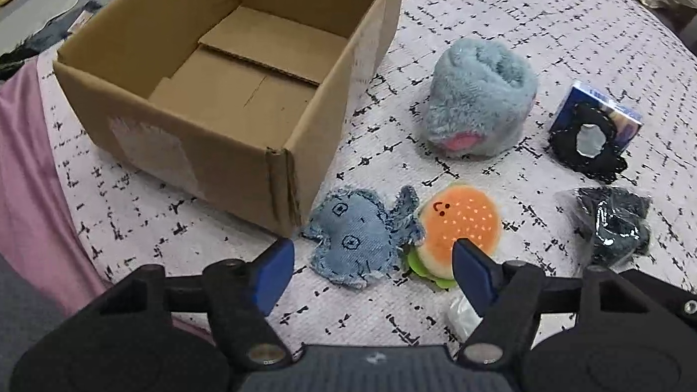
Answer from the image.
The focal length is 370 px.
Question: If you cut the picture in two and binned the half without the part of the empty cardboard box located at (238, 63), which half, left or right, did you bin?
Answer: Right

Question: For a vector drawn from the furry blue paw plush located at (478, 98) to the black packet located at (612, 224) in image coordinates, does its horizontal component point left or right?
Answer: Right

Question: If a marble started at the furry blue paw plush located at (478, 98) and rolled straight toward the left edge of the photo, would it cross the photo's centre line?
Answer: Yes

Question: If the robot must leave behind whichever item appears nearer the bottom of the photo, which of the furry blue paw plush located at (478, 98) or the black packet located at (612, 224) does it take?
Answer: The furry blue paw plush

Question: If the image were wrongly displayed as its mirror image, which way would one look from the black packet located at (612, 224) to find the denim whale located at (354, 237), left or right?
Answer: Right

